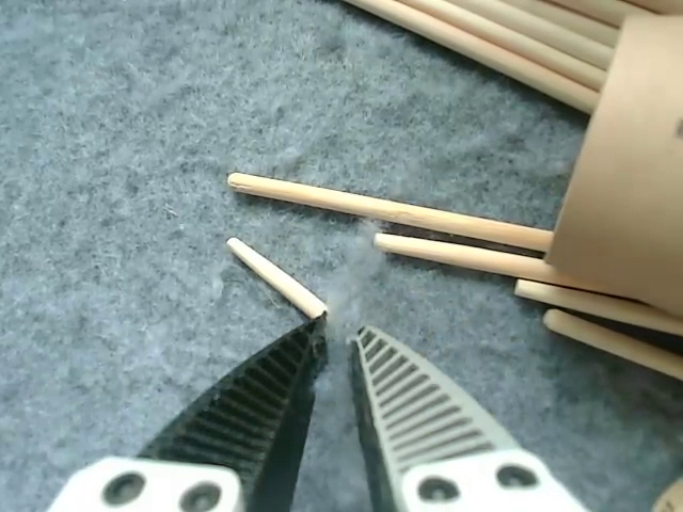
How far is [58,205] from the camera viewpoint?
163 mm

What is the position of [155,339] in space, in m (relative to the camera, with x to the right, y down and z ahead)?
(-0.058, 0.026, 0.152)

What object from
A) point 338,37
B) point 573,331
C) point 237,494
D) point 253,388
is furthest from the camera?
point 338,37

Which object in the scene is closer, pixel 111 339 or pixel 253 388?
pixel 253 388

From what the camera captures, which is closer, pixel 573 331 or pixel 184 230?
pixel 573 331

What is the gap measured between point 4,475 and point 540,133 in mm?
199

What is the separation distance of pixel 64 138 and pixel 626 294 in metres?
0.174

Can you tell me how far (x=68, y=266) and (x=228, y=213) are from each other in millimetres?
58

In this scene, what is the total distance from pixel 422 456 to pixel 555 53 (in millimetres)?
113

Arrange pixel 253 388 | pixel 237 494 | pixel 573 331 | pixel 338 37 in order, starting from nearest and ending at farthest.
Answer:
pixel 237 494
pixel 253 388
pixel 573 331
pixel 338 37

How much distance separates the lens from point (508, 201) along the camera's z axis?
0.136 metres

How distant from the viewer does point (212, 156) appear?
15.4 cm

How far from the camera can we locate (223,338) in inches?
5.80

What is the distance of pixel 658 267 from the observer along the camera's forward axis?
0.088m

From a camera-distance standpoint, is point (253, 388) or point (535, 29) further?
point (535, 29)

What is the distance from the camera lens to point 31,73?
6.73 inches

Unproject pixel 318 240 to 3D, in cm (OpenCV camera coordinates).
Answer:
(-0.7, -0.5, 14.5)

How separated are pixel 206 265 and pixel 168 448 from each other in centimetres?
7.8

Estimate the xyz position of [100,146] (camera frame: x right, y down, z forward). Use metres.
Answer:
(-0.080, -0.037, 0.162)

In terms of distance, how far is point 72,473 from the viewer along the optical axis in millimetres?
153

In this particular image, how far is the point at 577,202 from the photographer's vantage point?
8.8 centimetres

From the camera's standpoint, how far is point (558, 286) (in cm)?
12.9

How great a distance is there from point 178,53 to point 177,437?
5.02 inches
